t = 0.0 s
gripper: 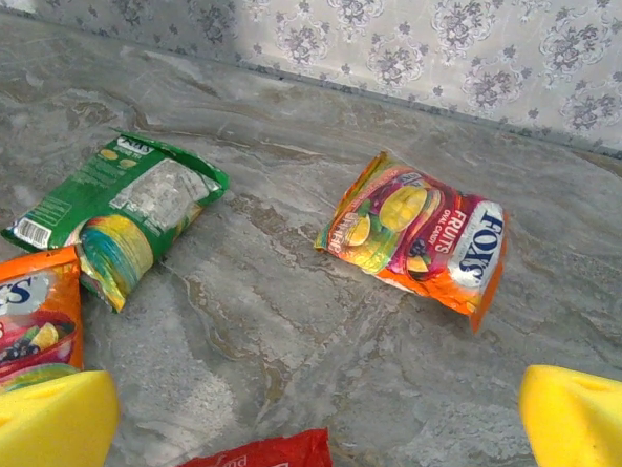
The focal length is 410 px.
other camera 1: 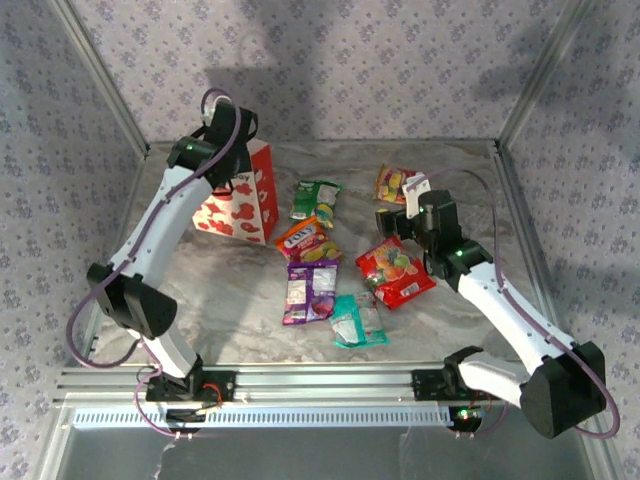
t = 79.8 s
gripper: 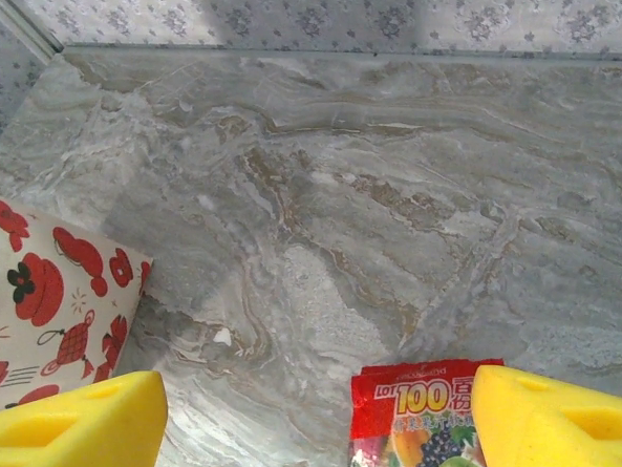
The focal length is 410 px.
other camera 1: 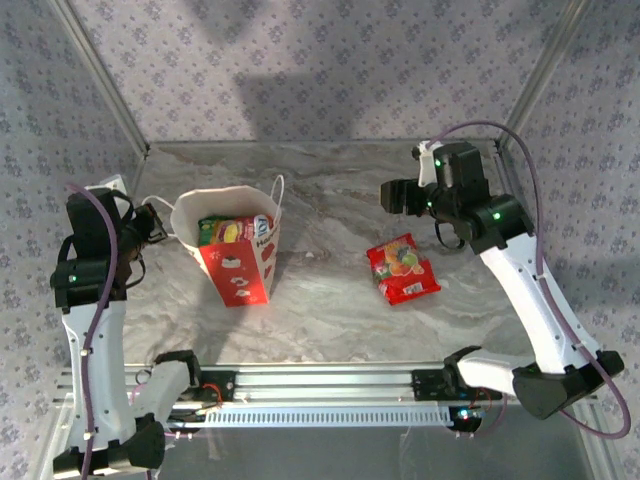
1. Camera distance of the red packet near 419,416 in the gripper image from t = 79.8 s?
31.5cm
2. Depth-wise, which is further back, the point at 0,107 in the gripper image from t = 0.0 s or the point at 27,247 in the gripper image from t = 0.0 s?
The point at 0,107 in the gripper image from t = 0.0 s
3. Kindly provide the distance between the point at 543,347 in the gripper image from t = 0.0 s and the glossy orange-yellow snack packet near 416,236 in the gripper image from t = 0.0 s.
13.6cm
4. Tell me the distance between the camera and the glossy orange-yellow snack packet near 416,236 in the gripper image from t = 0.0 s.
34.4cm
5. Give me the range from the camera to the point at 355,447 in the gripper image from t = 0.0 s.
27.8cm
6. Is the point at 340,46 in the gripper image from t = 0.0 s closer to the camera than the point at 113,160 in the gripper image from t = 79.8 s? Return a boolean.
True
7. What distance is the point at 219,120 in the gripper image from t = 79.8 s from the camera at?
58.8cm
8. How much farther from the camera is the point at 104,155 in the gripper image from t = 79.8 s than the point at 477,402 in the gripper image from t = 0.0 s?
31.2cm
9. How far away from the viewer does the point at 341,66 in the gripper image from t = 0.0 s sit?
50.6cm
